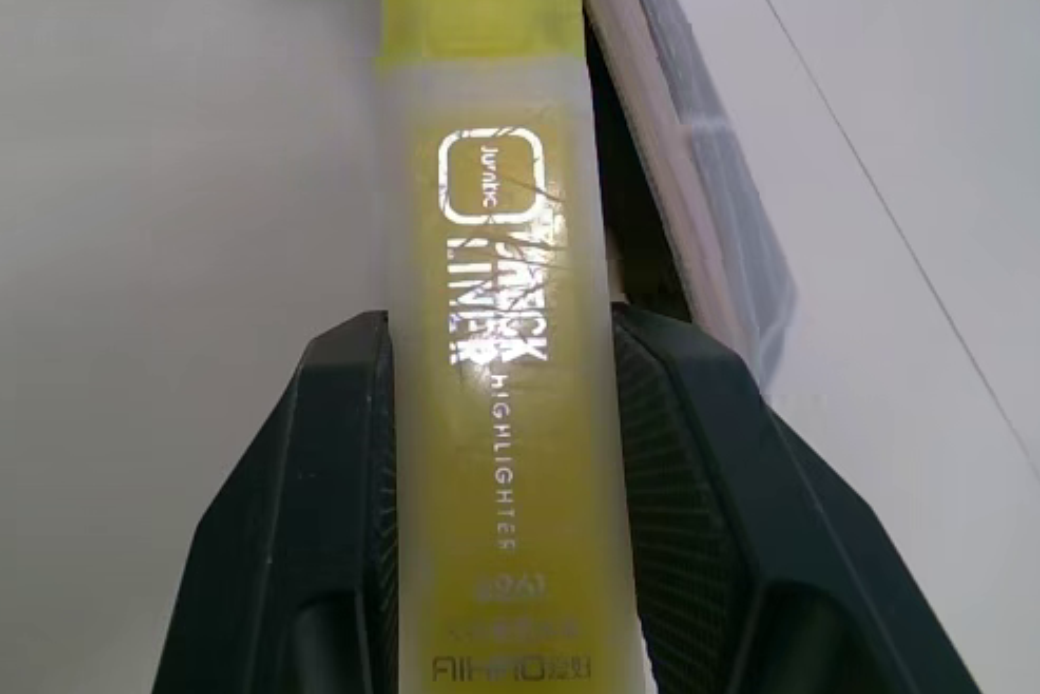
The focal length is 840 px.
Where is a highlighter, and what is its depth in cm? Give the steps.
Location: (507, 336)
Edges: (388, 314), (607, 307)
Apparent size = √((607 - 388)² + (314 - 307)²) = 219 px
Physical size ≈ 2.3 cm
Depth = focal length × physical size / apparent size = 840 × 2.3 / 219 = 8.8 cm
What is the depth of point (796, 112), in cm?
29.7
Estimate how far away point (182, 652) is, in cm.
5.6
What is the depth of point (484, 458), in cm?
8.3
